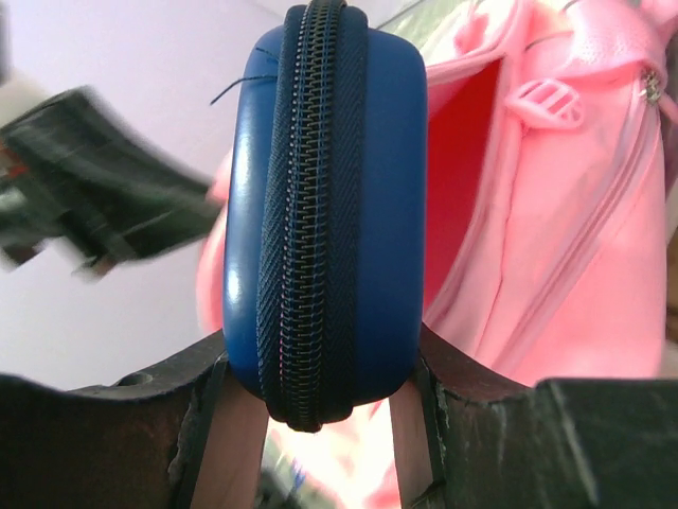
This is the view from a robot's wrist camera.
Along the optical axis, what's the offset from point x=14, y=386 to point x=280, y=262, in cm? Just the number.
4.3

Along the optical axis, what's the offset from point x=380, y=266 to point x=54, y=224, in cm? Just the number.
17.4

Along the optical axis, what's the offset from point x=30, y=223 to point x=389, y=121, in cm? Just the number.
-18.0

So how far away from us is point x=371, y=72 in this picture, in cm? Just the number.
8.2

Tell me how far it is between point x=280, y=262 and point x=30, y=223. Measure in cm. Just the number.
26.6

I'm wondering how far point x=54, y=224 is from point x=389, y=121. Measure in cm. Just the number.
25.5

